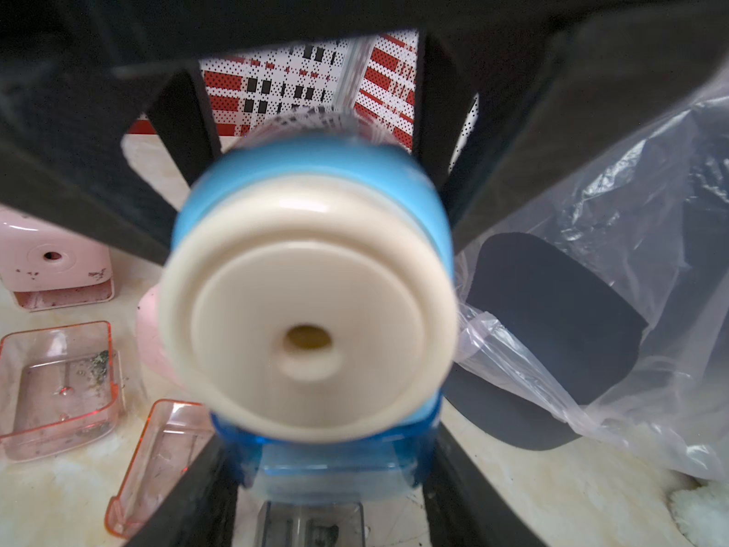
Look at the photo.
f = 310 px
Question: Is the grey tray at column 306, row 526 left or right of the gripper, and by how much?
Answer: Left by 1.3 cm.

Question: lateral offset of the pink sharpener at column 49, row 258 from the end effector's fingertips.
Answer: Left by 17.2 cm.

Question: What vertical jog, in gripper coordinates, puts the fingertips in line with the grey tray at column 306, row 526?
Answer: Down by 12.1 cm.

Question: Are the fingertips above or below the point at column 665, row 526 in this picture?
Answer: Above.

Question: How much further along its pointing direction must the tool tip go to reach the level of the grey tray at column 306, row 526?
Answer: Approximately 3.9 cm.

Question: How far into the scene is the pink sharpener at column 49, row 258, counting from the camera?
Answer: Approximately 19.0 cm.

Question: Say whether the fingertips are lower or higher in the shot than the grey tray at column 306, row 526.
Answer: Higher.

